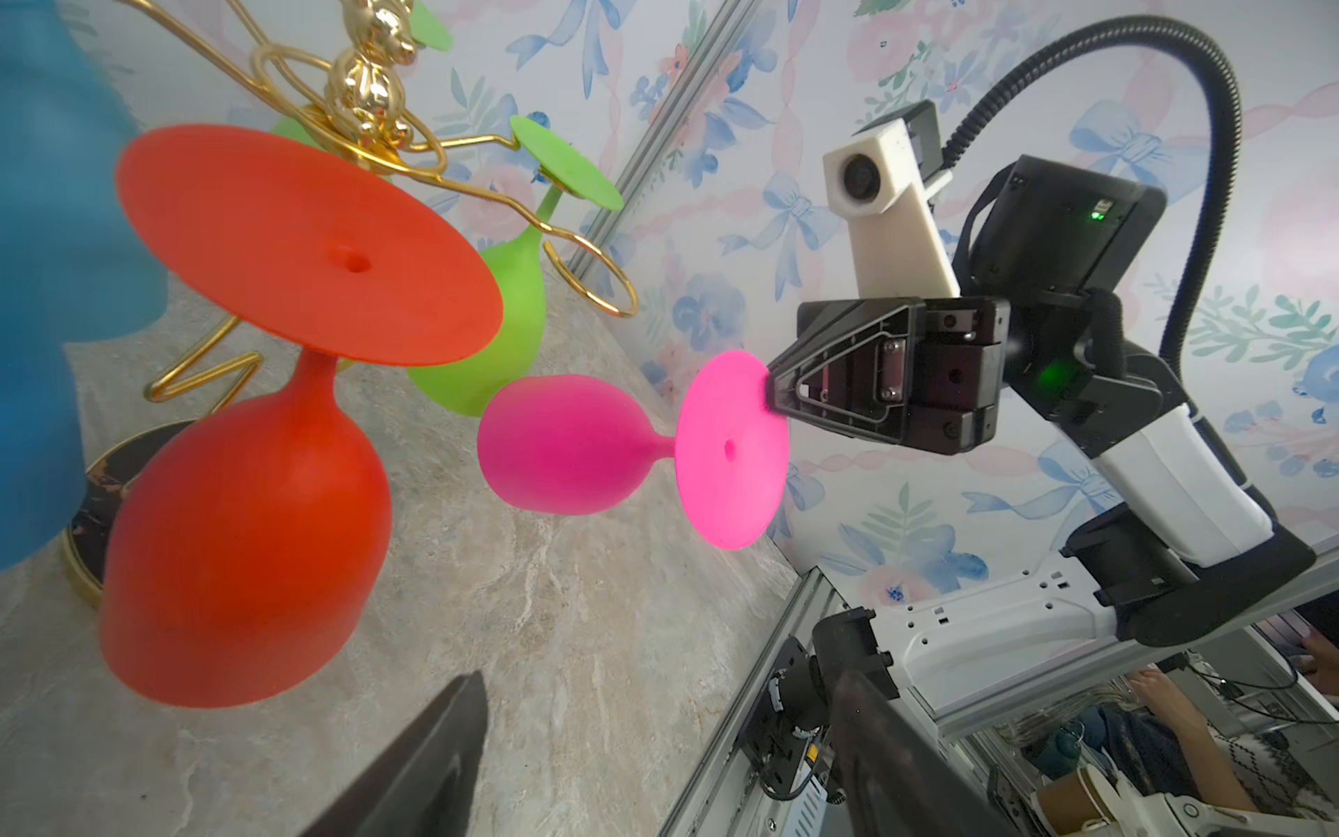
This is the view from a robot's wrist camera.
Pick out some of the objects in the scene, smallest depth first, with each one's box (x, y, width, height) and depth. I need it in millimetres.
red plastic goblet: [100, 126, 402, 581], 139 mm
green plastic goblet: [407, 116, 216, 300], 322 mm

